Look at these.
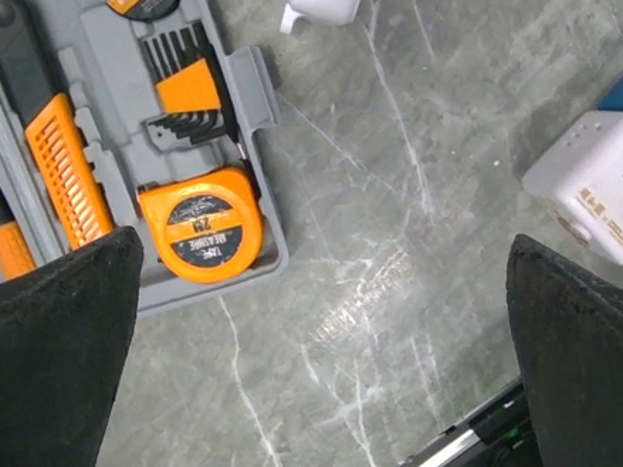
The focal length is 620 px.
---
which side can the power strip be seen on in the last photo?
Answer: right
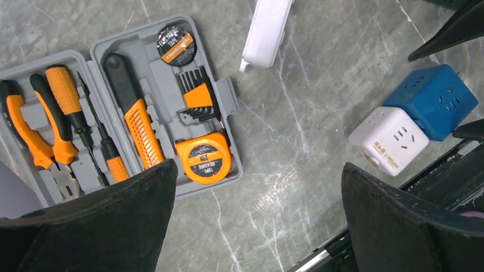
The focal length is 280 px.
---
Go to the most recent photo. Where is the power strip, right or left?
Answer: right
